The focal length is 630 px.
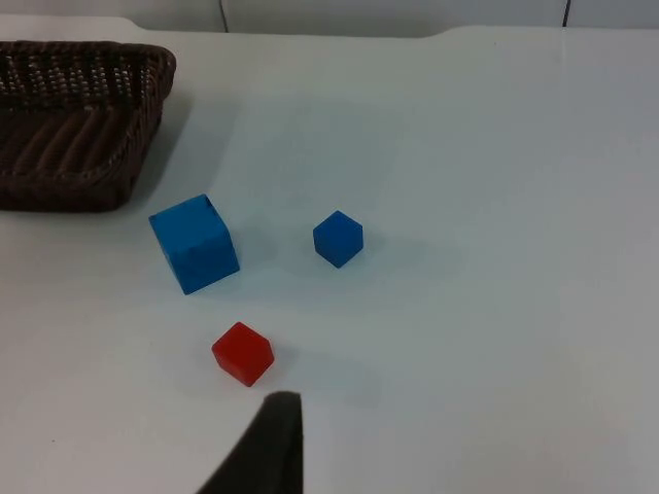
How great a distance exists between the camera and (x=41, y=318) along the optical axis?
0.500 metres

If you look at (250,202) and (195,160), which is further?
(195,160)

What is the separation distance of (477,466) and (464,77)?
42.3cm

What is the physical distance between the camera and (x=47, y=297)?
0.513m

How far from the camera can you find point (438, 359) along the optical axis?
0.446m

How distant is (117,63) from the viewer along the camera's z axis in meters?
0.622

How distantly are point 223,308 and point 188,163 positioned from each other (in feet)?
0.610

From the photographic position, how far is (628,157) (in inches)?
22.20

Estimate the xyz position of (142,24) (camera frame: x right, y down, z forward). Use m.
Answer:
(-0.236, -0.307, 0.806)

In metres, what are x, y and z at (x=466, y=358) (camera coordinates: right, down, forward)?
(0.098, 0.067, 0.445)

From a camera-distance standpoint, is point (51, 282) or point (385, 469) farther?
point (51, 282)

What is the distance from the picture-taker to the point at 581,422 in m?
0.408

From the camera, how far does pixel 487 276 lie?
491 millimetres

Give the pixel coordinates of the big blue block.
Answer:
(194, 243)

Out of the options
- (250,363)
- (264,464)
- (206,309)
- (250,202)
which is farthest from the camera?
(250,202)

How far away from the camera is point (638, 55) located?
0.663m

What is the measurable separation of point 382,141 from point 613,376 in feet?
0.983

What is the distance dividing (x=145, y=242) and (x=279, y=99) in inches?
8.81
